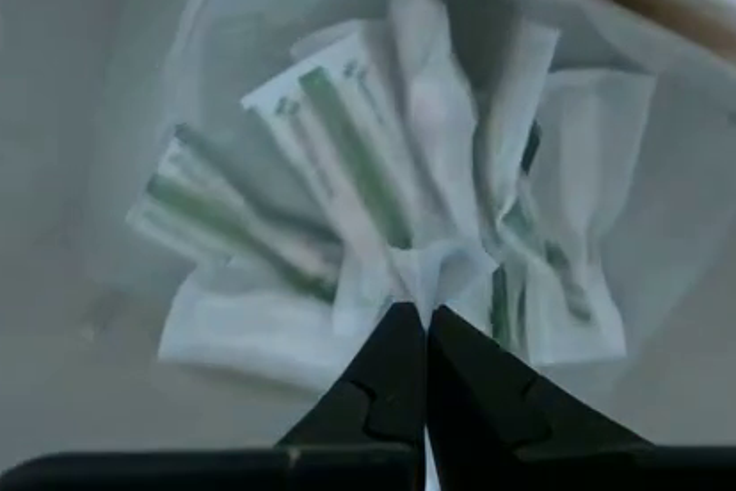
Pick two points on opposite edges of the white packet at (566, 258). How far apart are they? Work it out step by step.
True span: about 8.3 cm
Opposite edges: (555, 364), (588, 70)
Apparent span = sqrt((588 - 555)^2 + (364 - 70)^2) = 296 px
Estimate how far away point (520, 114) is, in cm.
13.7
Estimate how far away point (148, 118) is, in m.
0.15
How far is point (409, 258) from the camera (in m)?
0.14
